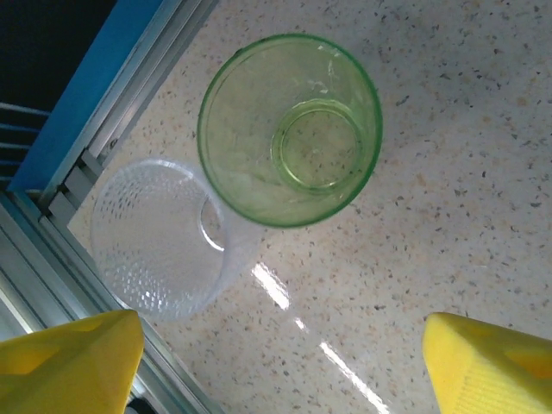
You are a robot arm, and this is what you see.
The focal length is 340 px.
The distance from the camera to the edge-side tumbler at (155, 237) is 8 in.
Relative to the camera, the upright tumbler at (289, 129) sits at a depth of 8 in.
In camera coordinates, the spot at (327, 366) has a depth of 8 in.
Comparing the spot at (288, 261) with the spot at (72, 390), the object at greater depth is the spot at (288, 261).
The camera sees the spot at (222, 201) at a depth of 5 in.
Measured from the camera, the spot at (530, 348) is 3 in away.
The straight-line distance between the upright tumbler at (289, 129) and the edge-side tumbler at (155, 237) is 4 in.
